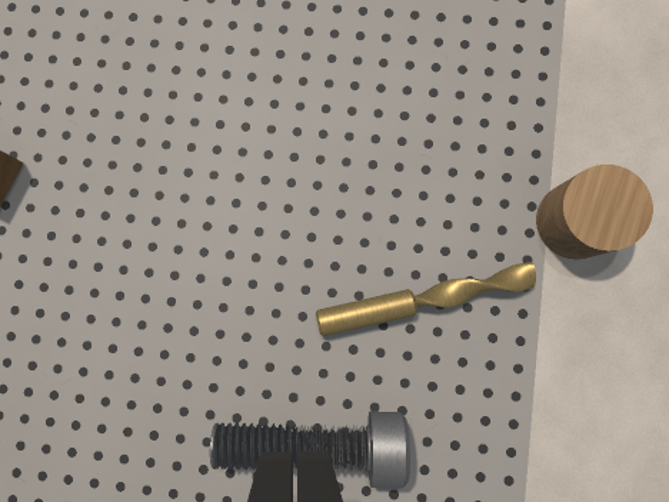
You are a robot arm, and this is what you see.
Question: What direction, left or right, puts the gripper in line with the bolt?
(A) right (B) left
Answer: (A) right

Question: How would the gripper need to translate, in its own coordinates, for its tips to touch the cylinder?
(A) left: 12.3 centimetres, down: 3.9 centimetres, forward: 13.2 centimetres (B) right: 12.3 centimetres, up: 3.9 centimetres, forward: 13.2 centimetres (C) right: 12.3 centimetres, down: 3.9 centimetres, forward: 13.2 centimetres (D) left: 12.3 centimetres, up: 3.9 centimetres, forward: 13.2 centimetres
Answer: (B) right: 12.3 centimetres, up: 3.9 centimetres, forward: 13.2 centimetres

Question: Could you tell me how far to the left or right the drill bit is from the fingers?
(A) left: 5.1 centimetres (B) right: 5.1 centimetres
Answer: (B) right: 5.1 centimetres

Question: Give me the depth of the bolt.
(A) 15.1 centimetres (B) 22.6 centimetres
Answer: (B) 22.6 centimetres

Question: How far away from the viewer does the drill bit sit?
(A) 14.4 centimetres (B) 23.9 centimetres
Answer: (B) 23.9 centimetres

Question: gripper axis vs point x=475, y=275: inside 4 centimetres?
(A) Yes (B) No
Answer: (B) No

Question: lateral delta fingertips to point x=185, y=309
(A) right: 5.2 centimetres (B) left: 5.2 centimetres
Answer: (B) left: 5.2 centimetres

